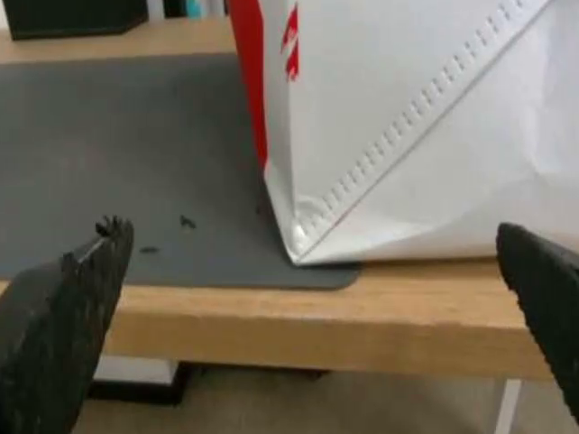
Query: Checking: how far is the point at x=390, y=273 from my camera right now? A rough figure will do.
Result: 0.24 m.
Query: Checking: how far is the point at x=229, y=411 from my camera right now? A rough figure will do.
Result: 1.15 m.
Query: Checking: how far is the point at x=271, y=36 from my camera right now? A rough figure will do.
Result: 0.21 m.
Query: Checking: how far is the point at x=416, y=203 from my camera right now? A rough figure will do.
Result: 0.22 m.
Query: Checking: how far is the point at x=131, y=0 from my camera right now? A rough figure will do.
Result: 0.76 m.
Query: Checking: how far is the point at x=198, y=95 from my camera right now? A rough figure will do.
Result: 0.46 m.
